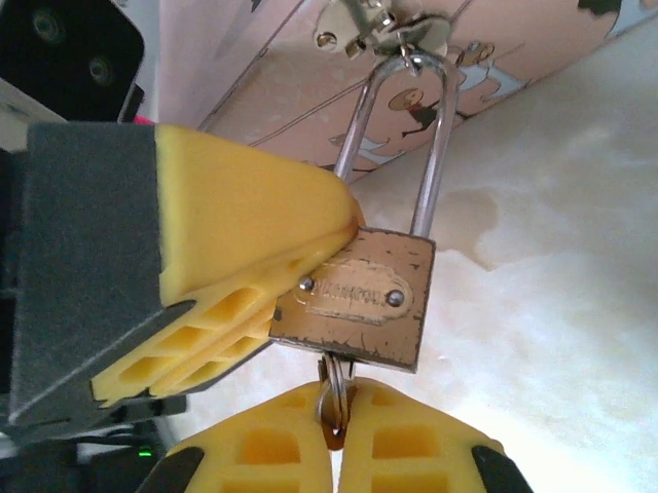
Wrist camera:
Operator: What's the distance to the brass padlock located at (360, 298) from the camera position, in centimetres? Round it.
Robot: 8
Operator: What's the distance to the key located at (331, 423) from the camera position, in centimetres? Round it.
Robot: 7
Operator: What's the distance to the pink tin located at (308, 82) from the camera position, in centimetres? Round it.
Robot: 12
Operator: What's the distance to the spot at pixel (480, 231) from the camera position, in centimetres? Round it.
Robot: 15
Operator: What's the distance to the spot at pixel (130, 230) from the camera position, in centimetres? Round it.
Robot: 7
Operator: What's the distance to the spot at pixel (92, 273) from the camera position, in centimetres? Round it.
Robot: 7
